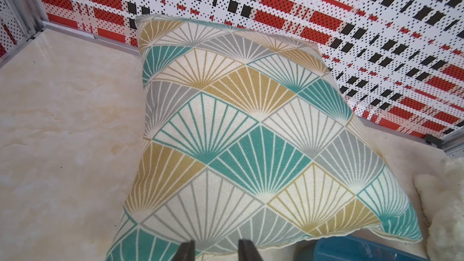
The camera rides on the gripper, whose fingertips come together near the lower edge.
The TCP must translate sideways to align with the pillow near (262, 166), by 0.050 m right.
The pillow sits 0.200 m from the camera.
